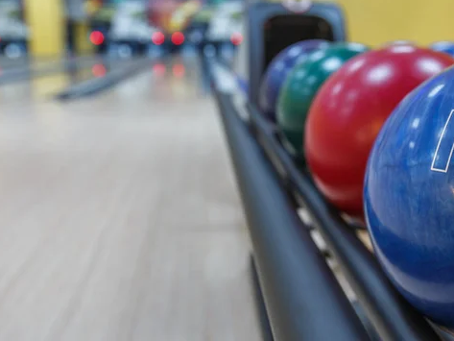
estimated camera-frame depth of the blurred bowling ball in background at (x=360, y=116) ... 1.30 m
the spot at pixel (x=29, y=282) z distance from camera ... 1.34 m
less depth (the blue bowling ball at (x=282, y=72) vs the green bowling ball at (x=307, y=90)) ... The green bowling ball
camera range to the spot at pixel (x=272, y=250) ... 1.22 m
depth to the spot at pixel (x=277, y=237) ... 1.25 m
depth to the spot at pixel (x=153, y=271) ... 1.39 m
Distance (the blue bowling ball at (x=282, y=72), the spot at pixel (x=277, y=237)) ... 0.66 m
